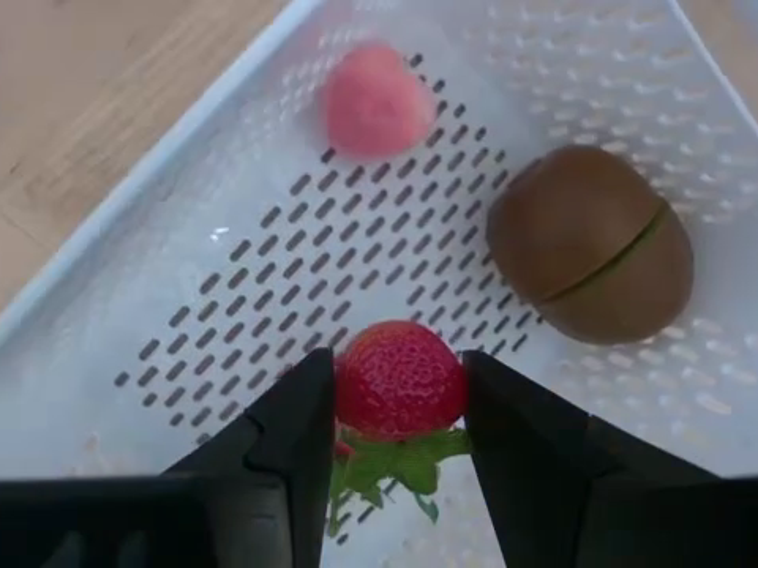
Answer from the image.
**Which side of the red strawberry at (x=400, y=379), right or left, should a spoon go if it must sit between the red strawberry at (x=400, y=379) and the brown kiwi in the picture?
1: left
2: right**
2

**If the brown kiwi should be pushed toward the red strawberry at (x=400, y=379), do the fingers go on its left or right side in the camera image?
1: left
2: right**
2

